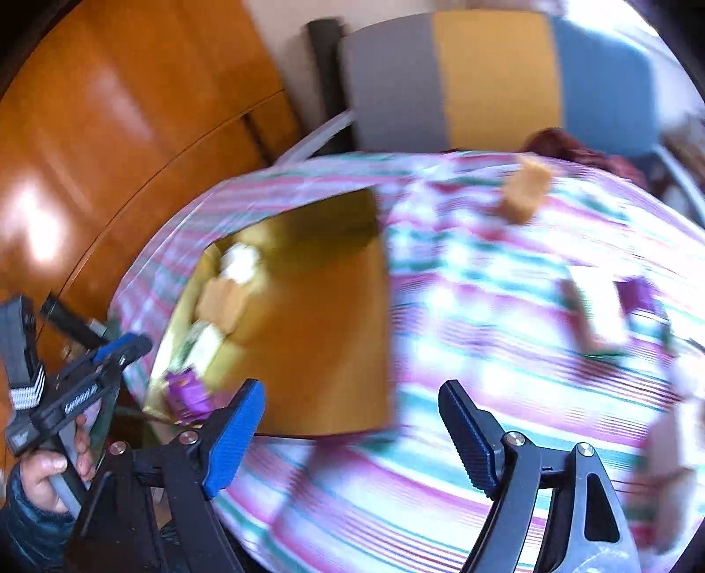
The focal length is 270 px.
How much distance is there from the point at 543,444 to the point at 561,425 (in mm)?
22

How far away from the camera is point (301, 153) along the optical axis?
722 millimetres

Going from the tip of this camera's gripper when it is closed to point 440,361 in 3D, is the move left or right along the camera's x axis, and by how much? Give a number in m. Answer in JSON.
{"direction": "right", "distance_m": 0.072}

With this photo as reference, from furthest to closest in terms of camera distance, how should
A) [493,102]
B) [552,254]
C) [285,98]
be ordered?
[285,98], [493,102], [552,254]

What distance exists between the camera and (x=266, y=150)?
44.20 inches

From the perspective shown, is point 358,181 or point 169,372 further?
point 358,181

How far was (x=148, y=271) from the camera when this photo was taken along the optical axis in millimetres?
566

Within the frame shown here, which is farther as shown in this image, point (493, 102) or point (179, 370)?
point (493, 102)

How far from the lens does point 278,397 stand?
239mm

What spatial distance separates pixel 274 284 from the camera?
33.3cm

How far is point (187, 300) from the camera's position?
0.319 meters

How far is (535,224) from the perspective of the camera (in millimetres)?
259

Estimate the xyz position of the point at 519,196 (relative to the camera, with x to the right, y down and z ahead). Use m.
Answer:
(0.185, -0.121, 0.237)

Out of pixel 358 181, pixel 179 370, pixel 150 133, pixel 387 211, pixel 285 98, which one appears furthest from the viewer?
pixel 285 98

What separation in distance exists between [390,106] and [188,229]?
776mm

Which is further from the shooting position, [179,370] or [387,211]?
[387,211]

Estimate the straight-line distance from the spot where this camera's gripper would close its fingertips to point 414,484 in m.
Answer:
0.104

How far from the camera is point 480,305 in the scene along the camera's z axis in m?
0.228

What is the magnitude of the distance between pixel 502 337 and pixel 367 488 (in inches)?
6.42

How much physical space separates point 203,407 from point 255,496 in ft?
0.359

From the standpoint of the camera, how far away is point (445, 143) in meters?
0.758

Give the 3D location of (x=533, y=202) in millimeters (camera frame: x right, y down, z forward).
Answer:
(199, -114, 230)

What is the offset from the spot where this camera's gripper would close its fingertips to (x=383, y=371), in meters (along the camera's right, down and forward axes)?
(0.026, 0.017, 0.091)

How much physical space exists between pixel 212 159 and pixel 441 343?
1.172 metres

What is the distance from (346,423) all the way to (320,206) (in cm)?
25.5

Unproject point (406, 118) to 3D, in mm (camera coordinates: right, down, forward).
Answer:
(194, -659, 764)

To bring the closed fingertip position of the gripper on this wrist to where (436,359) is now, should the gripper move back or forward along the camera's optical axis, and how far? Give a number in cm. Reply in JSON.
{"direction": "forward", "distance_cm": 8.1}
